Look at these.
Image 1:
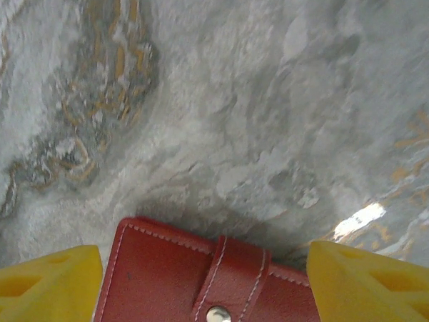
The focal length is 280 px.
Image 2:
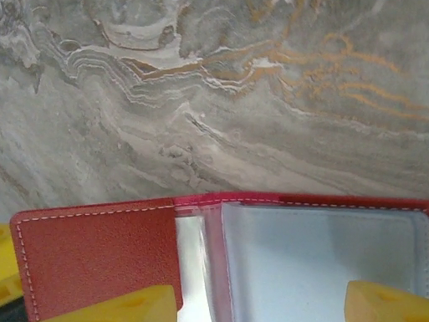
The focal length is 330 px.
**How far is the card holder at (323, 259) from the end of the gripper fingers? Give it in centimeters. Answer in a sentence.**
The card holder at (323, 259) lies roughly 2.7 cm from the fingertips.

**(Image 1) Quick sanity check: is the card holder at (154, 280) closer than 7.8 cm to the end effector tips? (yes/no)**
Yes

